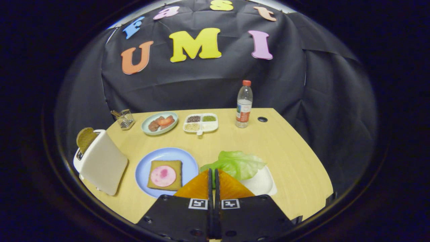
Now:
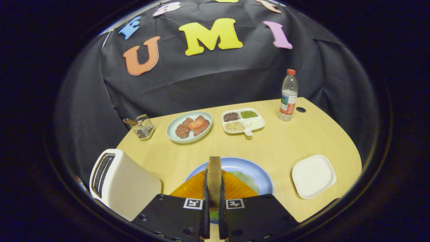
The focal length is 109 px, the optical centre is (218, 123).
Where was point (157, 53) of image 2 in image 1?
[148, 57]
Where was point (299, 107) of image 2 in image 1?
[262, 117]
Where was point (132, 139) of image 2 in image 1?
[115, 128]
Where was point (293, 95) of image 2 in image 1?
[245, 104]
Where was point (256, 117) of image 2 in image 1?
[214, 121]
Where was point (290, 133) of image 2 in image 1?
[238, 138]
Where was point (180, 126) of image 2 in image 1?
[153, 122]
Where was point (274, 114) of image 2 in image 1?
[233, 120]
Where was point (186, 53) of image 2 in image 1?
[171, 60]
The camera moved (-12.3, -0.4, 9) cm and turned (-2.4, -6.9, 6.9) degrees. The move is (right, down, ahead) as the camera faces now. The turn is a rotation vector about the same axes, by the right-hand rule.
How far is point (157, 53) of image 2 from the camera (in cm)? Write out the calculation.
In image 1: (148, 57)
Lens distortion: too large to triangulate
Estimated depth ≈ 47.5 cm
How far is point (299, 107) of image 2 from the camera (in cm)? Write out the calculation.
In image 1: (262, 117)
Lens distortion: too large to triangulate
Estimated depth ≈ 45.4 cm
